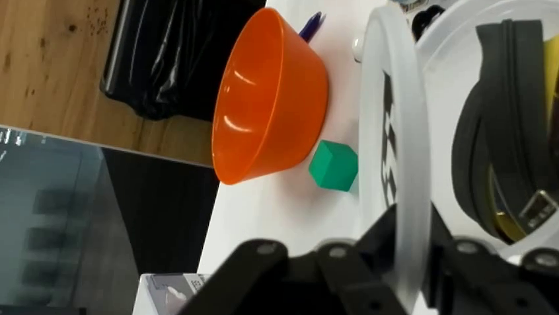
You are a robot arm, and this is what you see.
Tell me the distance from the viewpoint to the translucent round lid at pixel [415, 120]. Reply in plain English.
Depth: 130 millimeters.
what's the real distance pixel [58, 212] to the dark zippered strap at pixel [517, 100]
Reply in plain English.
Roughly 5703 millimeters in a straight line.
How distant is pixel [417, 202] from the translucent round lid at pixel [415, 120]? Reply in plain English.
roughly 23 millimeters
